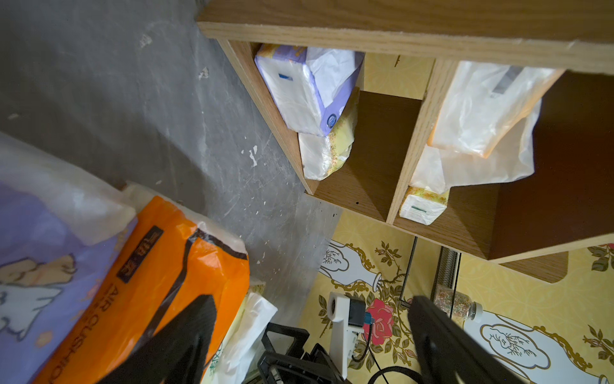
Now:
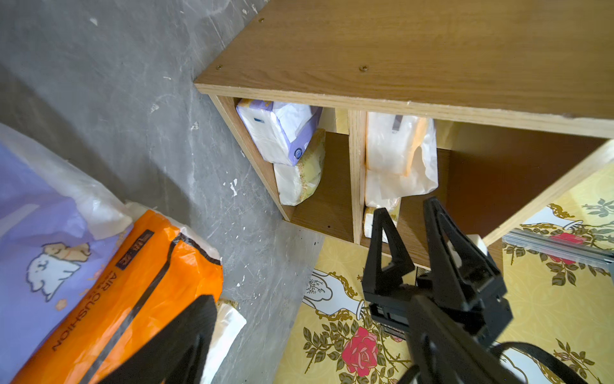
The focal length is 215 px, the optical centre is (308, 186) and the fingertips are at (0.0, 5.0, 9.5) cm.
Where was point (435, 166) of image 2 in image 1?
[531, 145]
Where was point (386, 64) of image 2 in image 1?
out of view
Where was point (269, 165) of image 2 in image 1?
[293, 134]
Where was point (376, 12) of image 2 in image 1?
out of view
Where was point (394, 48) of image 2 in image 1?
out of view
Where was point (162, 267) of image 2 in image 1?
[177, 277]
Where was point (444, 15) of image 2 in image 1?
out of view
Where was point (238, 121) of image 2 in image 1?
[256, 77]
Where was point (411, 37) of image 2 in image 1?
out of view
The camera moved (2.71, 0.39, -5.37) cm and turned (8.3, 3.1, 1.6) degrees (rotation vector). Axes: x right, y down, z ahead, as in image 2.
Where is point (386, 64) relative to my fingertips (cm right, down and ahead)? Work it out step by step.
Match in image 1: out of view, so can't triangulate
Depth ≈ 16.8 cm
Right of the camera ≈ 6.1 cm
Down from the camera ≈ -8.9 cm
From the fingertips = (right, down, depth) − fingertips = (6.1, -8.9, 16.8) − (0.0, 5.0, 9.5) = (6.1, -13.9, 7.3) cm
Is that point where the fingertips would close? no
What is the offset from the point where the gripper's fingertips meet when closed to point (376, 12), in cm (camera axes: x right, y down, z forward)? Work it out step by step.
Match in image 1: out of view, so can't triangulate
Depth ≈ 21.8 cm
Right of the camera ≈ 6.9 cm
Down from the camera ≈ -16.6 cm
From the fingertips = (right, down, depth) − fingertips = (6.9, -16.6, 21.8) − (0.0, 5.0, 9.5) = (6.9, -21.6, 12.3) cm
Is that point where the fingertips would close? no
